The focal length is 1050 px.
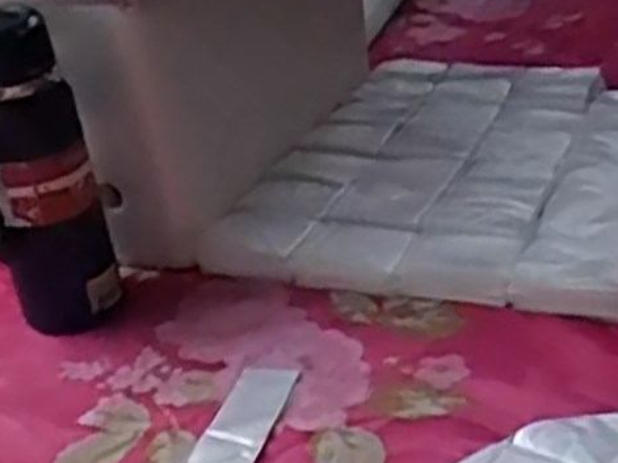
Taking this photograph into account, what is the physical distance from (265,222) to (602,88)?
15.35 inches

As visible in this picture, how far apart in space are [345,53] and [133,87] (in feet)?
1.059

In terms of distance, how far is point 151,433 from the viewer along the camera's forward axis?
0.694 meters

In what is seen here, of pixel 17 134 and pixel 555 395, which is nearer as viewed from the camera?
pixel 555 395

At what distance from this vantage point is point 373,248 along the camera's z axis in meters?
0.811

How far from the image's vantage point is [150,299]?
83.2 centimetres

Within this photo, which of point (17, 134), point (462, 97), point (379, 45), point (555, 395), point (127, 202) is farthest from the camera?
point (379, 45)

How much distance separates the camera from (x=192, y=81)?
2.830ft

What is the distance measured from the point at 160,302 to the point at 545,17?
2.109 feet

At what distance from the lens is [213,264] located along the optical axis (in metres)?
0.827

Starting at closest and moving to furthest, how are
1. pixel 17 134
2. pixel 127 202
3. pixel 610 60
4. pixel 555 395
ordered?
pixel 555 395 < pixel 17 134 < pixel 127 202 < pixel 610 60

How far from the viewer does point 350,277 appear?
79.4 cm

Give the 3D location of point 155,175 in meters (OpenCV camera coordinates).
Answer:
(-0.119, -0.044, 0.835)

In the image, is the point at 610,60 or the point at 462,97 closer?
the point at 462,97

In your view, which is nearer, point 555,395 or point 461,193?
point 555,395

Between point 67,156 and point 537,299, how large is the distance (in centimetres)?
34.7

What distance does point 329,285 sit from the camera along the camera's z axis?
2.618 feet

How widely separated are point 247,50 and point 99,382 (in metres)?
0.353

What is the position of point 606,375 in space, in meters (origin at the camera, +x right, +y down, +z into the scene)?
(0.194, 0.094, 0.668)

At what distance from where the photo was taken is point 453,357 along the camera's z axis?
2.319 ft

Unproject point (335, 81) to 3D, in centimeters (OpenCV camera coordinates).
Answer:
(2.6, -14.9, 104.3)

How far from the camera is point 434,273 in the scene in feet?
2.557

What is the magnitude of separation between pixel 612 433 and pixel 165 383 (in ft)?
1.004
